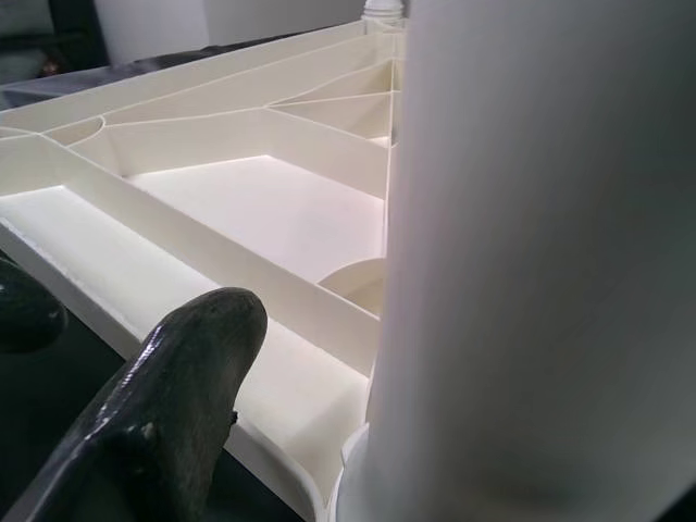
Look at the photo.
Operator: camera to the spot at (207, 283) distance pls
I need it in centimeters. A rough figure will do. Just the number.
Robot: 17
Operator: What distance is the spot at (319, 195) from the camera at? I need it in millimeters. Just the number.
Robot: 229
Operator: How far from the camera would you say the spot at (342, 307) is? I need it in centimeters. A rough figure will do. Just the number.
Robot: 13
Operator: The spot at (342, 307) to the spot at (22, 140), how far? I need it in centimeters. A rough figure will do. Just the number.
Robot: 19
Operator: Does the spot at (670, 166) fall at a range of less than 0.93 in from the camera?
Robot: nope
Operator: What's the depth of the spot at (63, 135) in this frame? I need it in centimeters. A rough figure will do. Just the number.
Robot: 23
